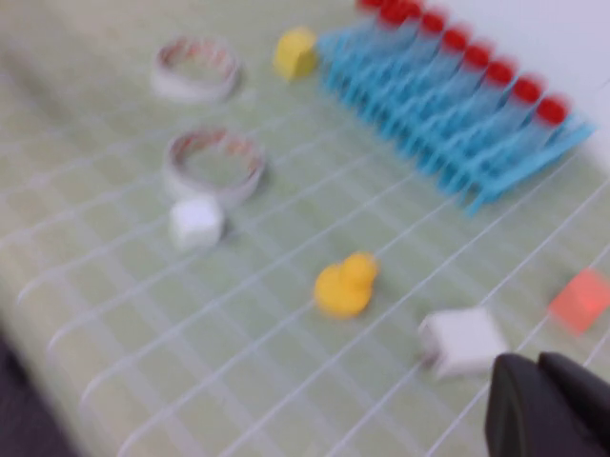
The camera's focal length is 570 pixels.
Q1. What gripper opening do I need for the white adapter? Roughly is fine.
A1. 62 mm

Q2. Can I get the width of the yellow duck? Roughly is fine.
A2. 47 mm

Q3. how far is it the yellow duck at pixel (x=345, y=287) to the white adapter at pixel (x=462, y=341)
Roughly is fine.
A3. 100 mm

